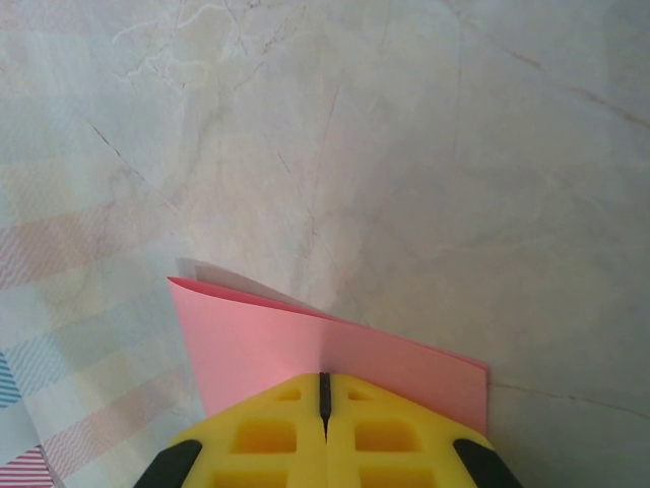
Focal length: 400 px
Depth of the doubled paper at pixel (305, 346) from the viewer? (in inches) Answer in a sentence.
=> In this image, the depth of the doubled paper at pixel (305, 346) is roughly 3.6 inches.
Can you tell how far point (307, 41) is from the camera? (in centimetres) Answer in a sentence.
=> Relative to the camera, point (307, 41) sits at a depth of 6.8 centimetres.
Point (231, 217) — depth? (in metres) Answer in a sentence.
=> Point (231, 217) has a depth from the camera of 0.099 metres.
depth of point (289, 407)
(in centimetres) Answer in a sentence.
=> Point (289, 407) sits 7.4 centimetres from the camera.
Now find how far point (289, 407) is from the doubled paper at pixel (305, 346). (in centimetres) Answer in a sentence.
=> Going straight from the doubled paper at pixel (305, 346) to point (289, 407) covers 2.0 centimetres.
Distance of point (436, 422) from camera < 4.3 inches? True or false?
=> true
